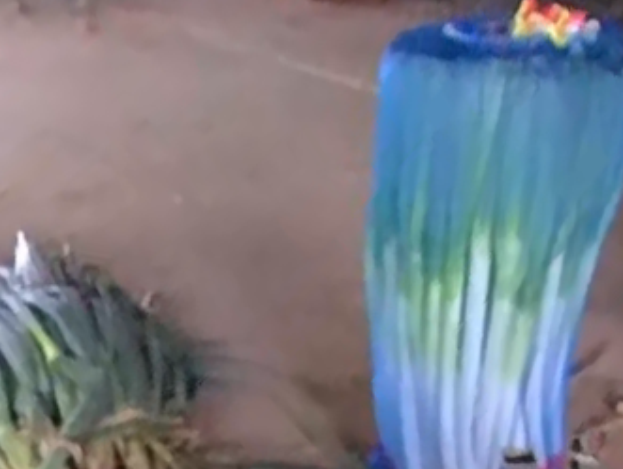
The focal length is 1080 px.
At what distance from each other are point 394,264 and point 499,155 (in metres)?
0.22

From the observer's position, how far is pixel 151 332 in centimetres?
182.0

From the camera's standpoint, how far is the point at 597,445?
5.792 feet

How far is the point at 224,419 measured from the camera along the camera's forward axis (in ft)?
6.02

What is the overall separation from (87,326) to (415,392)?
58.0cm

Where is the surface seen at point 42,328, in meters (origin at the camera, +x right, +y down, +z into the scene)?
(-0.417, 0.146, 1.700)

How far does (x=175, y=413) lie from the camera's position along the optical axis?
1.61m

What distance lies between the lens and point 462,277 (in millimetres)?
1317

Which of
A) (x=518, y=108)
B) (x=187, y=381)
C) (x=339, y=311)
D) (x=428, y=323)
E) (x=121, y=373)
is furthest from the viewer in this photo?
(x=339, y=311)

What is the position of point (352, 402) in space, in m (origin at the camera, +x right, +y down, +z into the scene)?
(0.068, 0.274, 1.765)

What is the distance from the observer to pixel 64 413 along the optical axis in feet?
5.01

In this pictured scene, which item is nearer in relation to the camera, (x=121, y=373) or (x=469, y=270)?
(x=469, y=270)

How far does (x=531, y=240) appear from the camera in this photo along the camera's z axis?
1.28m

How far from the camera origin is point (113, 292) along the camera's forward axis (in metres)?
2.04

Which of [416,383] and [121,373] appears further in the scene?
[121,373]

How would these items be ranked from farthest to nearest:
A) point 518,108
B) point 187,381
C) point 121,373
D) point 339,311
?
point 339,311
point 187,381
point 121,373
point 518,108

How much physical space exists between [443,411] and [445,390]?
0.100 feet

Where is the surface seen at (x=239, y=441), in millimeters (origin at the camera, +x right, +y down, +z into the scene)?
(-117, 338, 1767)

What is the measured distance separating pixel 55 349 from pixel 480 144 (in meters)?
0.76

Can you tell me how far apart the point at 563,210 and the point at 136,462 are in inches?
25.88

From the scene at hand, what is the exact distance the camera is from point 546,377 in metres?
1.36

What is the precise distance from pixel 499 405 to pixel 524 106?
38.9 centimetres

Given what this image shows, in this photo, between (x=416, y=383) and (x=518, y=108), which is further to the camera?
(x=416, y=383)
